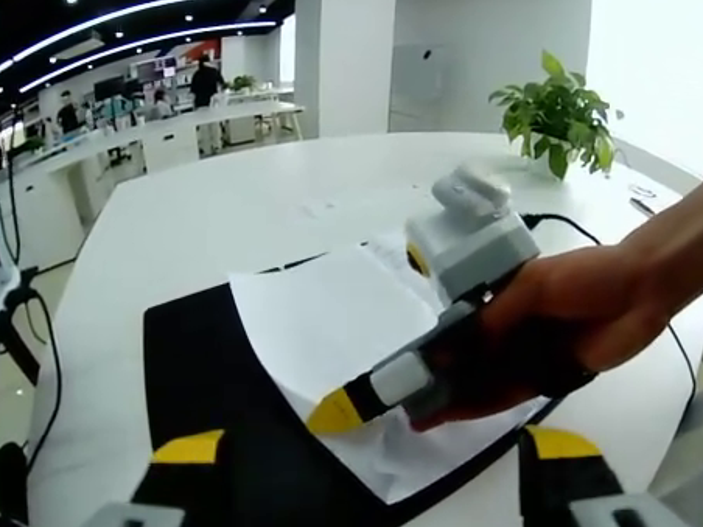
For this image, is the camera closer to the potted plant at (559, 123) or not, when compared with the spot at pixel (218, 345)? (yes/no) No.
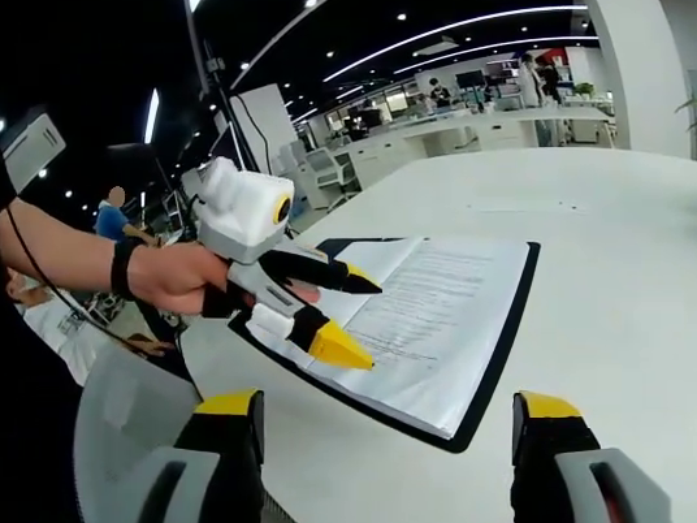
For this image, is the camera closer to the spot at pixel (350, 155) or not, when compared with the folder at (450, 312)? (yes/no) No.
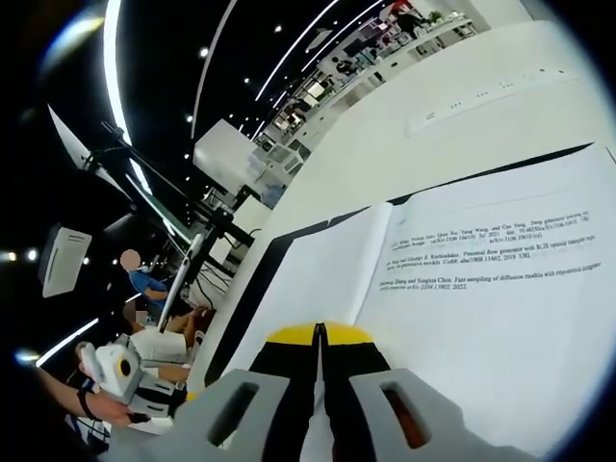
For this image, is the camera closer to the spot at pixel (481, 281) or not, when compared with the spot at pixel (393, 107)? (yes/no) Yes.
